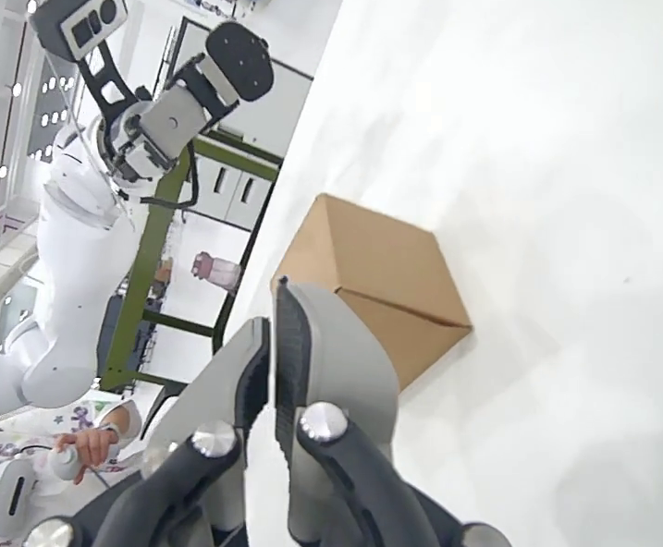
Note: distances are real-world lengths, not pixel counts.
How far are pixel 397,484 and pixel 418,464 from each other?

That's roughly 18.5 cm.

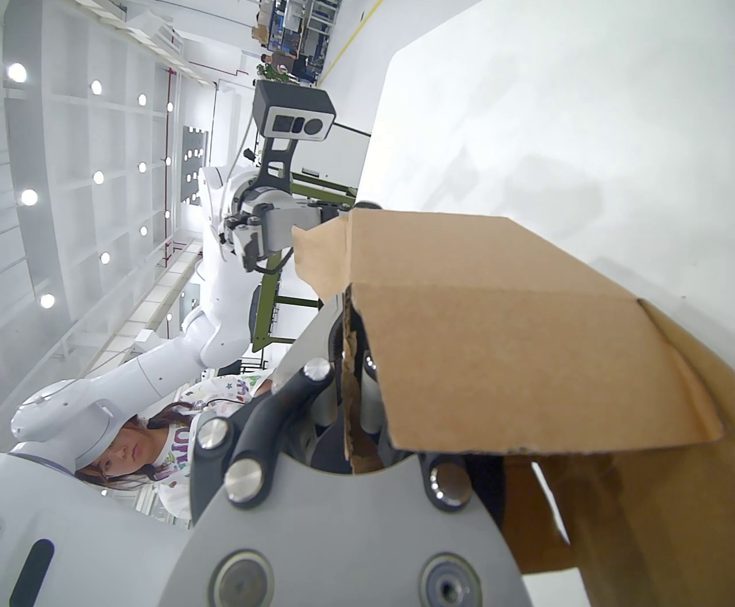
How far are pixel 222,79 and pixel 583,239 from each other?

That's roughly 690.9 cm.

